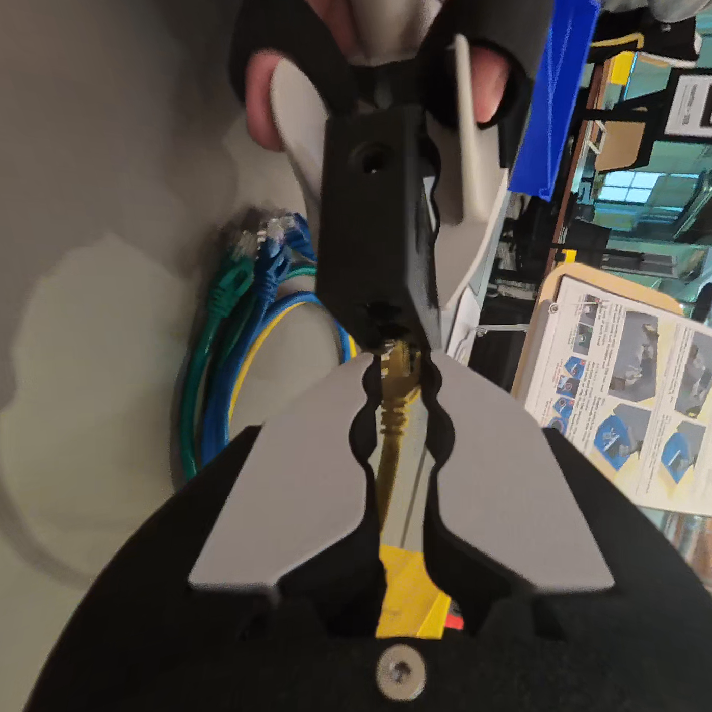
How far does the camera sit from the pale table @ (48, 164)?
Estimated at 13.9 centimetres.
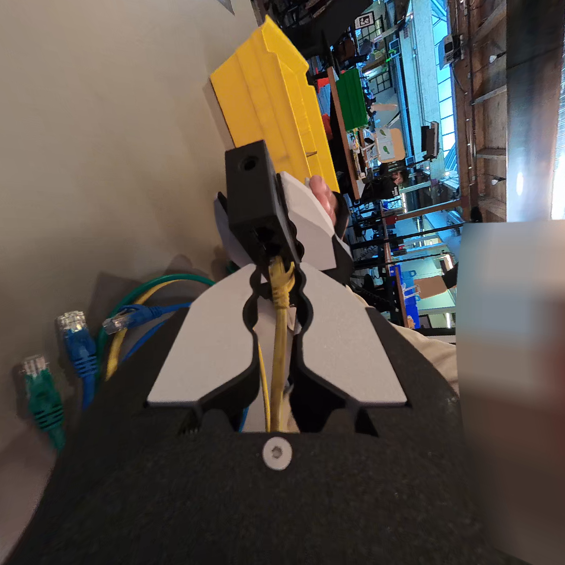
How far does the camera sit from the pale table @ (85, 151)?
Estimated at 17.8 centimetres.
